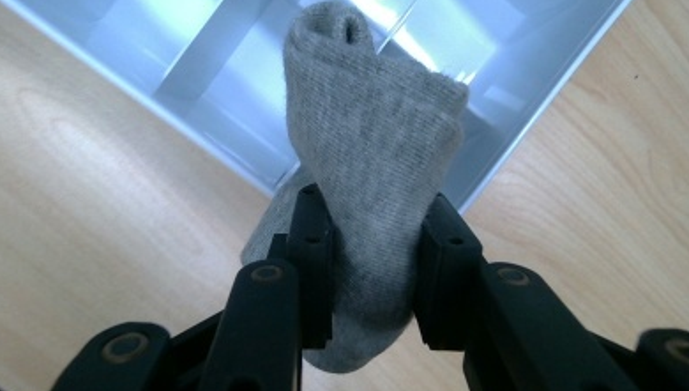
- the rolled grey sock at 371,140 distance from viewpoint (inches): 3.0
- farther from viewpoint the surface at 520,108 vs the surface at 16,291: surface at 16,291
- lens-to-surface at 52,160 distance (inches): 7.9
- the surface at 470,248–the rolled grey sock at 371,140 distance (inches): 1.1
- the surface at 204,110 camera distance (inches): 7.6
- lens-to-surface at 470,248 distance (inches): 3.0
